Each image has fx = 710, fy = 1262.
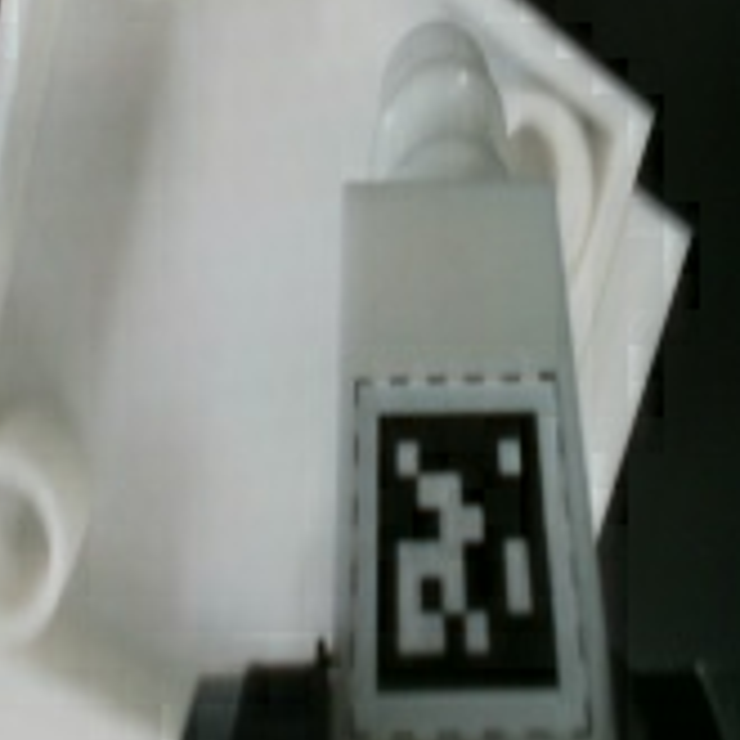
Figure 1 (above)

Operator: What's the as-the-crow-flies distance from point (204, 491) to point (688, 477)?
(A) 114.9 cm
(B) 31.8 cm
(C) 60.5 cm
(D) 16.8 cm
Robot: D
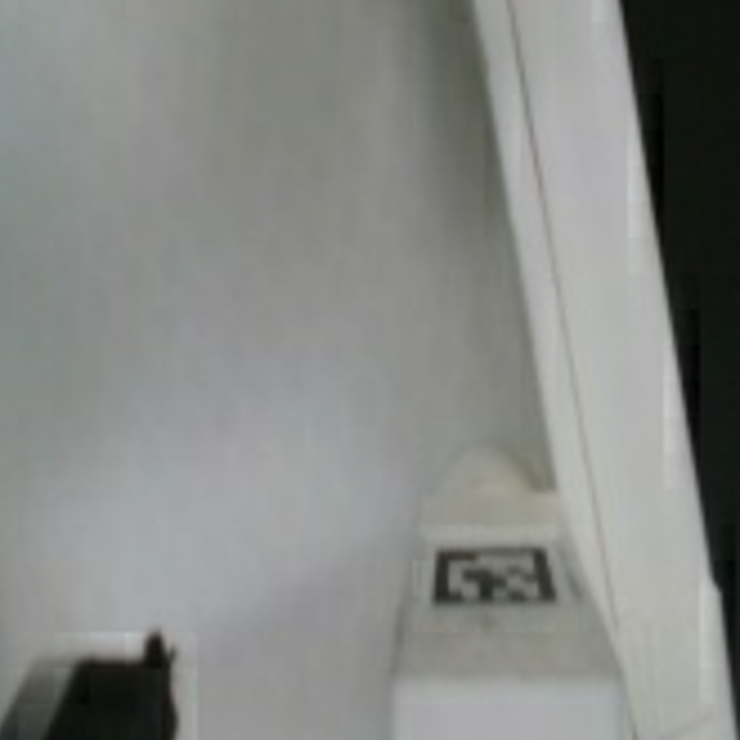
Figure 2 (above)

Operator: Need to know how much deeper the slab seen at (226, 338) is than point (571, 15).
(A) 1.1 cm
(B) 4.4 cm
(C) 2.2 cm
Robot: B
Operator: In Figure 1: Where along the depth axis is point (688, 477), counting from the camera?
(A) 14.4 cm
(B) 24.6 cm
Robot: B
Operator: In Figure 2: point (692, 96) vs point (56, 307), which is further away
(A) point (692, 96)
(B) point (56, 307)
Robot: B
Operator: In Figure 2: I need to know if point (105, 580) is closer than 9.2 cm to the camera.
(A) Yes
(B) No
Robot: B
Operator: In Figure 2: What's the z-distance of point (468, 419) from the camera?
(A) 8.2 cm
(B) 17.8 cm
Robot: B
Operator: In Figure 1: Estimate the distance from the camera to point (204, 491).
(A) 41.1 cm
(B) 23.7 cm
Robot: B
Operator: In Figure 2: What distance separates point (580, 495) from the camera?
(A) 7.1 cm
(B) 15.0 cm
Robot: B
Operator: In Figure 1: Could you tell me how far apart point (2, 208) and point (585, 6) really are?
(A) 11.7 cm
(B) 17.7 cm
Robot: B
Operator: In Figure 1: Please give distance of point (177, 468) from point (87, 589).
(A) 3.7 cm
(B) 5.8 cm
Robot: A
